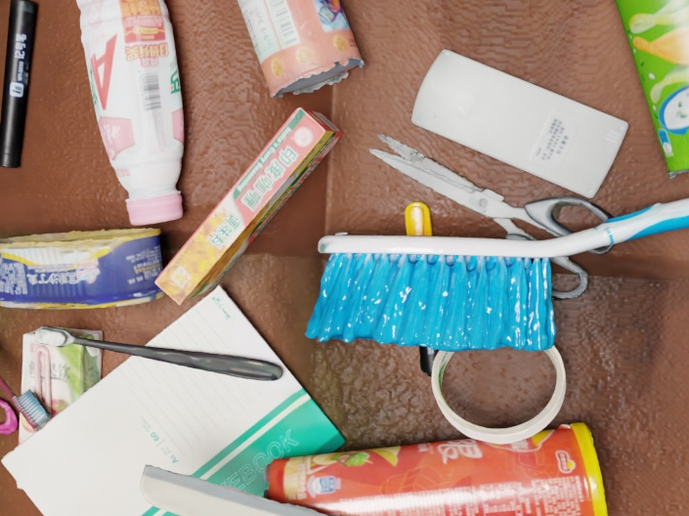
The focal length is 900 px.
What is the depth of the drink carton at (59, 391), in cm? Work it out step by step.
Opposite edges: (29, 332), (29, 440)
Actual size parallel to the image plane ≈ 8.3 cm
Apparent size = 440 - 332 = 108 px
Depth = focal length × actual size / apparent size = 900 × 8.3 / 108 = 69.2 cm
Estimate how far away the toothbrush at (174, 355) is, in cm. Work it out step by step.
Opposite edges: (33, 335), (283, 374)
Actual size parallel to the image plane ≈ 18.1 cm
Apparent size = √((283 - 33)² + (374 - 335)²) = 253 px
Depth = focal length × actual size / apparent size = 900 × 18.1 / 253 = 64.4 cm
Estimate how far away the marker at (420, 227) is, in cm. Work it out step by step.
Opposite edges: (412, 202), (431, 373)
Actual size parallel to the image plane ≈ 12.1 cm
Apparent size = √((431 - 412)² + (373 - 202)²) = 172 px
Depth = focal length × actual size / apparent size = 900 × 12.1 / 172 = 63.3 cm
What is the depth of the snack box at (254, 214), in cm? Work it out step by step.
Opposite edges: (322, 114), (171, 299)
Actual size parallel to the image plane ≈ 16.7 cm
Apparent size = √((322 - 171)² + (299 - 114)²) = 239 px
Depth = focal length × actual size / apparent size = 900 × 16.7 / 239 = 62.9 cm
